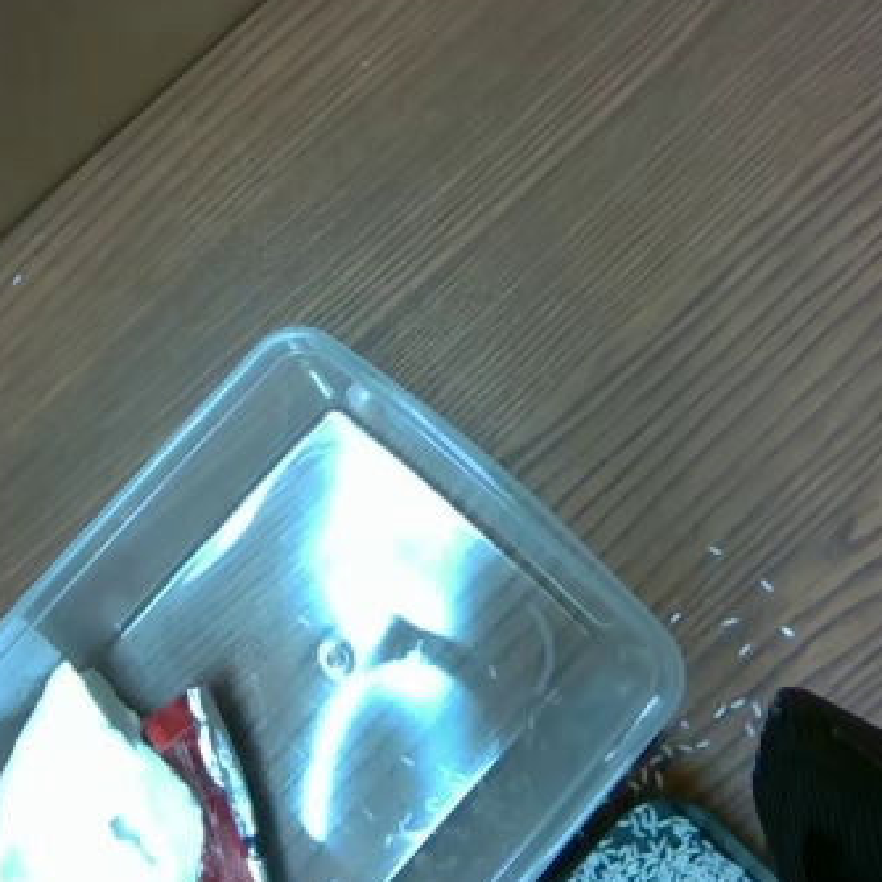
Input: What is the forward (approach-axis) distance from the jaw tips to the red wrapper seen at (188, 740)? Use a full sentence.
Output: In the gripper's forward direction, the gap from the tips to the red wrapper seen at (188, 740) measures 20 cm.
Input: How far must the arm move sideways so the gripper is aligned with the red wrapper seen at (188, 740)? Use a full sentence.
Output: In the left-right direction, the red wrapper seen at (188, 740) is displaced from the claw by 7 cm left.
